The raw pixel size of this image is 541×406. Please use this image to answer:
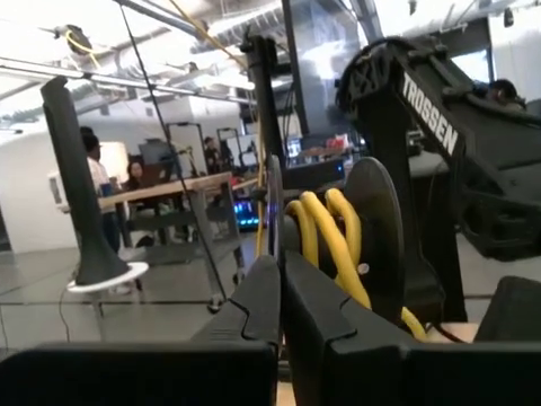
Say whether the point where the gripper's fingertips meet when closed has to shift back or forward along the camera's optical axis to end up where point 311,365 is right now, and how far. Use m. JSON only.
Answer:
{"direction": "back", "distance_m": 0.040}

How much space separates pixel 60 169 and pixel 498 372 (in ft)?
6.29

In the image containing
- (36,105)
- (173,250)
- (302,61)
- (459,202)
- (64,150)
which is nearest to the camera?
(459,202)

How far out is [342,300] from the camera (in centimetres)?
7.4

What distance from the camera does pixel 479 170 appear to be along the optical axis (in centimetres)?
23.0

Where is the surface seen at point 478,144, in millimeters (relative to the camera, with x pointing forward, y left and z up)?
(247, -136, 38)

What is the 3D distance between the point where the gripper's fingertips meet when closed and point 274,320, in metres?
0.04

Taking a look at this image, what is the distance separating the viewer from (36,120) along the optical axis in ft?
15.05

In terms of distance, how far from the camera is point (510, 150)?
24.0 cm

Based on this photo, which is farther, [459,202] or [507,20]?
[507,20]

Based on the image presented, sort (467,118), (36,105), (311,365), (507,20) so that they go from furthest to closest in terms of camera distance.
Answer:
(507,20)
(36,105)
(467,118)
(311,365)

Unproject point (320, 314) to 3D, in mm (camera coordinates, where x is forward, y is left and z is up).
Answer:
(68, -9, -21)

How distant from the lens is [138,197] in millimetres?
2631

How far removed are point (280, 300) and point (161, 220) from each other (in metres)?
3.06

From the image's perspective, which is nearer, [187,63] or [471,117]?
[471,117]

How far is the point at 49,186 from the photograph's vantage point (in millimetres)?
4668

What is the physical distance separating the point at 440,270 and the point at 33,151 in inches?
205.04

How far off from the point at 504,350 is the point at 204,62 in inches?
205.06

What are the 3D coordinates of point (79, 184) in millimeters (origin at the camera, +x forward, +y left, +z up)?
(1664, 902, 87)

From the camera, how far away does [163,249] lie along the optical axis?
3082mm

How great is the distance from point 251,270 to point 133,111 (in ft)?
16.83

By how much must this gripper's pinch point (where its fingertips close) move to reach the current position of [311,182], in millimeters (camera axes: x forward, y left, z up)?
(786, -95, 70)

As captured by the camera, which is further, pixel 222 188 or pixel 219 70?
pixel 219 70

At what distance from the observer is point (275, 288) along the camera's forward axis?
3.11 inches

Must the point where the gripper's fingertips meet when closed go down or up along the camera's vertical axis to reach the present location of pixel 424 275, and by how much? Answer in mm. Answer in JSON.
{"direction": "down", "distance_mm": 69}

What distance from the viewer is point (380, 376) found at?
0.04m

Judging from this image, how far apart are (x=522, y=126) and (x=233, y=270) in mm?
3129
